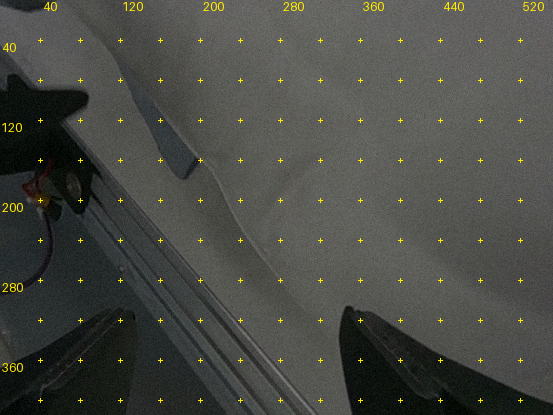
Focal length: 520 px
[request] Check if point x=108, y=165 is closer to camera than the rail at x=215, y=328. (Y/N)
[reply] N
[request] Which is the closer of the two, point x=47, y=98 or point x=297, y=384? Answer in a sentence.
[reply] Measured from the camera, the closer of point x=47, y=98 and point x=297, y=384 is point x=47, y=98.
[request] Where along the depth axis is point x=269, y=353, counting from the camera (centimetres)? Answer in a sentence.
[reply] The picture puts point x=269, y=353 at a depth of 37.7 centimetres.
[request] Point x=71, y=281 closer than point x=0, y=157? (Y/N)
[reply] N
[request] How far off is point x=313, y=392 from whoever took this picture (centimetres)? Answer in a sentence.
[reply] Seen from the camera, point x=313, y=392 lies at a depth of 35.2 centimetres.
